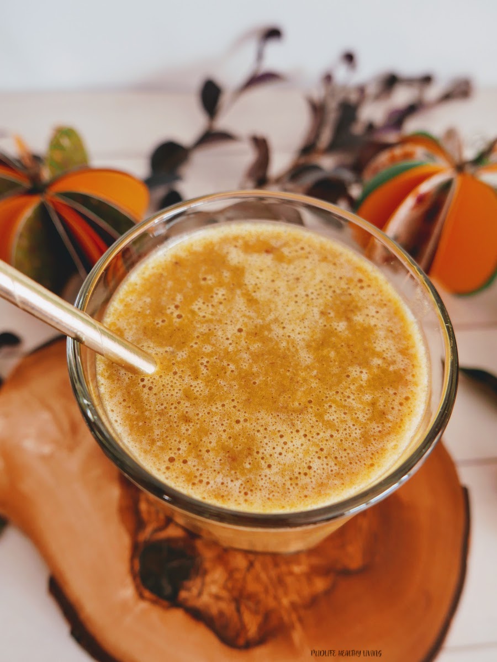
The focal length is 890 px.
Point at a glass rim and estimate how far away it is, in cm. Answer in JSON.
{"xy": [242, 515], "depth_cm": 18.2}
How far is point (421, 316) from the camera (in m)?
0.221
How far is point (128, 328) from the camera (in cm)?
21.7
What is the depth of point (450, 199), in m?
0.254
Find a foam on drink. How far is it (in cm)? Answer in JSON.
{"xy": [264, 369], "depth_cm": 20.8}
